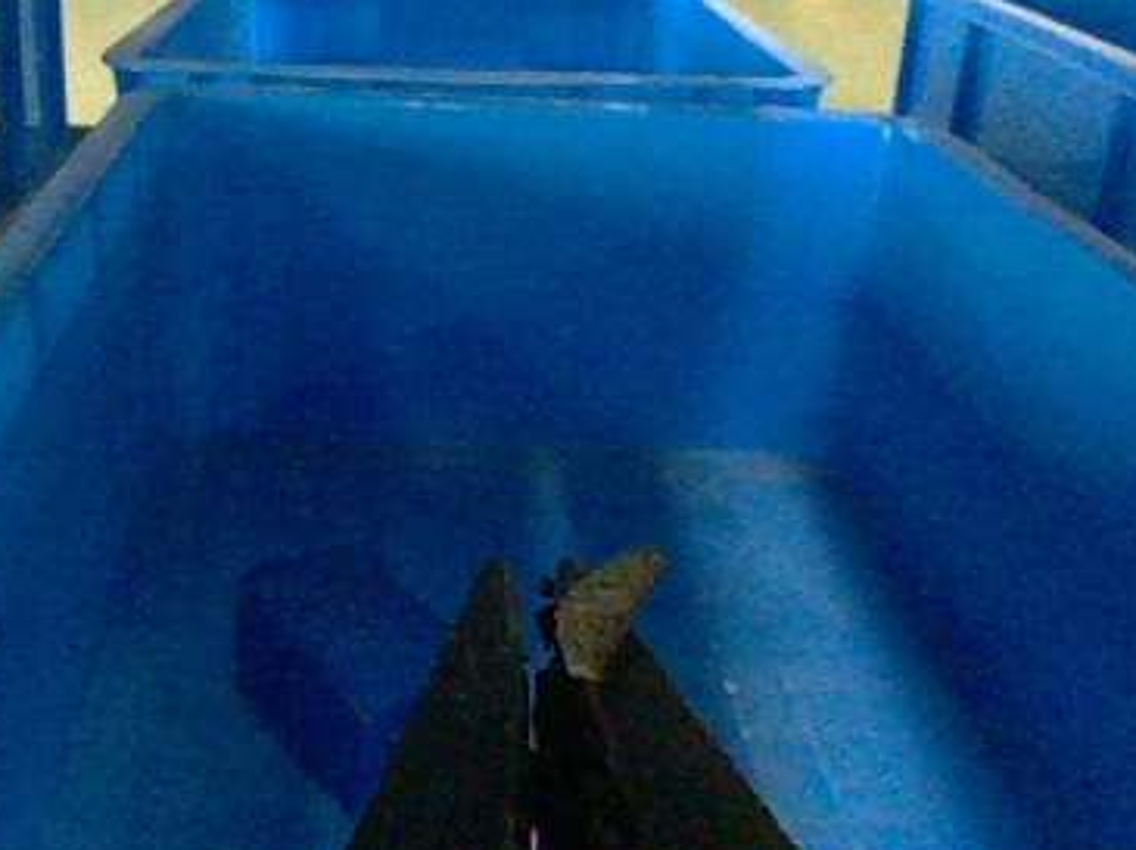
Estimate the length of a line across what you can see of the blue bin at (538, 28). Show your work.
Actual span ≈ 32.2 cm
Endpoints: (155, 17), (771, 36)
Apparent span = sqrt((771 - 155)^2 + (36 - 17)^2) = 616 px
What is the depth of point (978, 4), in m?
0.776
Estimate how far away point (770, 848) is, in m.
0.070
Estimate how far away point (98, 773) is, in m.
0.379
